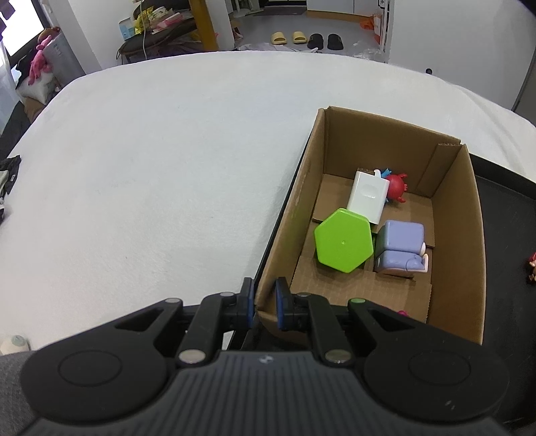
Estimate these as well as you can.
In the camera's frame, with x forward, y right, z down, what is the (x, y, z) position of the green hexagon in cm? [18.4, 5.9, 1.0]
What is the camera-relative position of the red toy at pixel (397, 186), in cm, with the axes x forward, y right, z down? [22.7, 13.3, -4.0]
